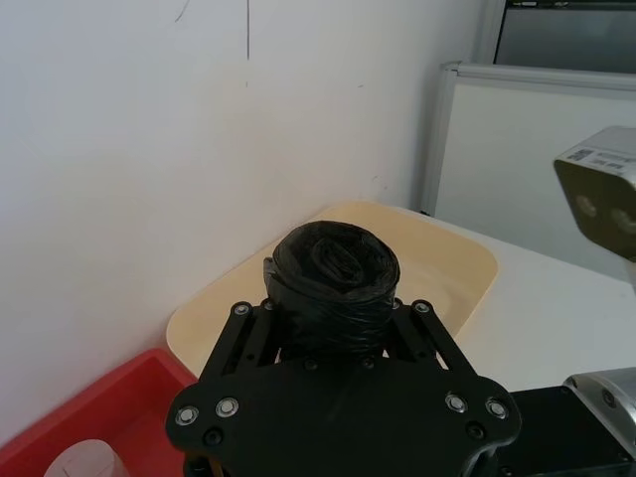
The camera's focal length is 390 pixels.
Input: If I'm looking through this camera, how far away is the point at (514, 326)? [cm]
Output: 49.8 centimeters from the camera.
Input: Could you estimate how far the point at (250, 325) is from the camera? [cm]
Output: Depth: 15.0 centimeters.
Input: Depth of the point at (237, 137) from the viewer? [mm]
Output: It's 402 millimeters away.
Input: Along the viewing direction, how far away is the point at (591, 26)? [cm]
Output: Somewhere near 74.8 centimeters.
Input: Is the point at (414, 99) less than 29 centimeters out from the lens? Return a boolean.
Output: False
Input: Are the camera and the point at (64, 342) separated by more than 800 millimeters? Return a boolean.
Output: False
